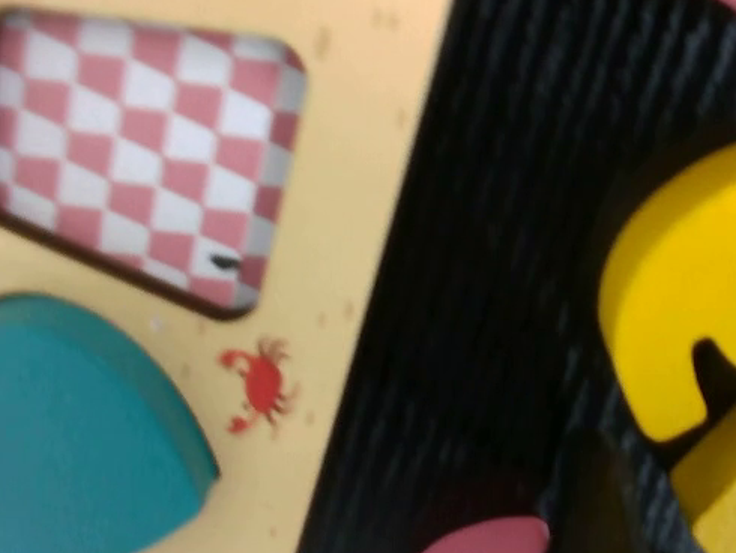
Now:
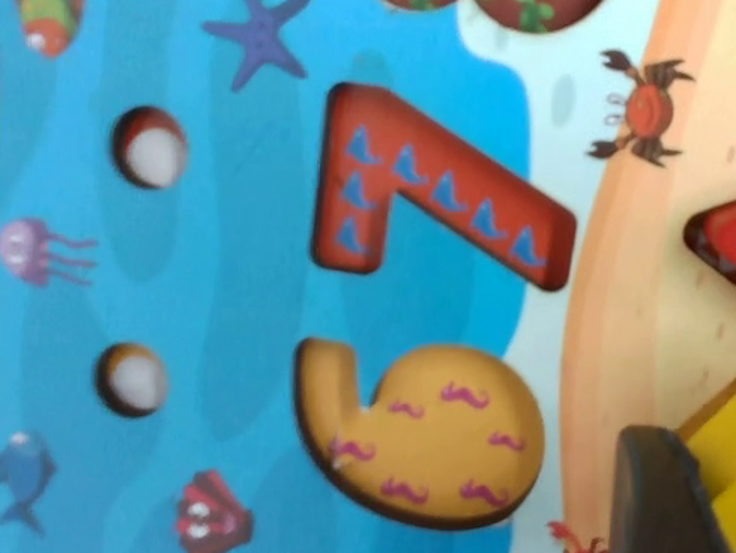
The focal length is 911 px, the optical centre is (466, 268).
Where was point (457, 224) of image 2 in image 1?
out of view
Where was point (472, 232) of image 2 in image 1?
out of view
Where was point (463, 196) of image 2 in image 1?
out of view
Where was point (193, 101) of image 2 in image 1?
out of view
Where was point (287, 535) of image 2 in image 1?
out of view
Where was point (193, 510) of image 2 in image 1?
out of view
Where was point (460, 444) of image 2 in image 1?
out of view
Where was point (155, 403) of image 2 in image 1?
out of view
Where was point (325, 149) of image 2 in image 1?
out of view
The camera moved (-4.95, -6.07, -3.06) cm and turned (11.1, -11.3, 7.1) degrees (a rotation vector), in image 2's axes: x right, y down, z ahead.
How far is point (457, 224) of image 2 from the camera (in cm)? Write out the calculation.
Same point in image 1: out of view, so can't triangulate
Depth by eye ≈ 12.8 cm
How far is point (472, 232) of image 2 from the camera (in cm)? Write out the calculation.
Same point in image 1: out of view, so can't triangulate
Depth by eye ≈ 12.8 cm
